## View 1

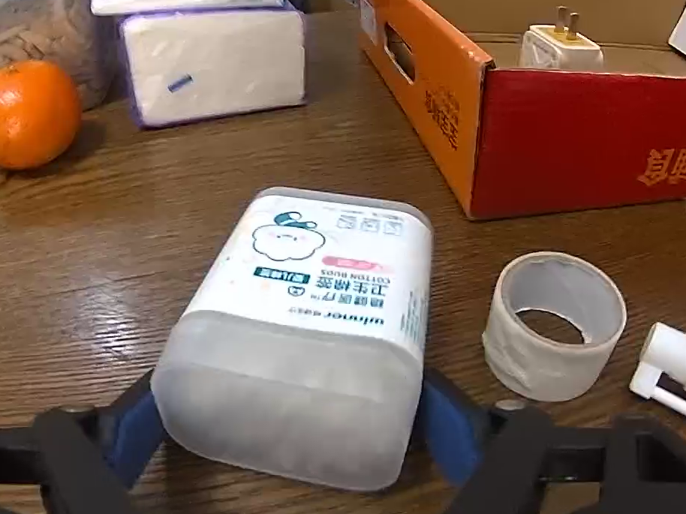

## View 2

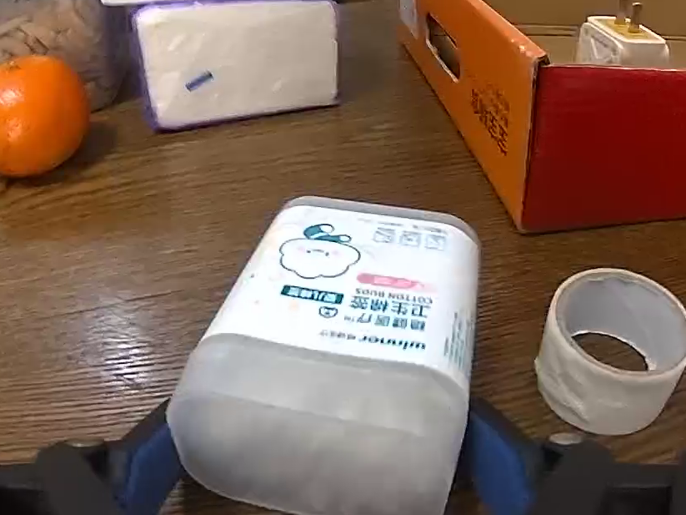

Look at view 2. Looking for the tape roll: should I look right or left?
right
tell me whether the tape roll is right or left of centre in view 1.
right
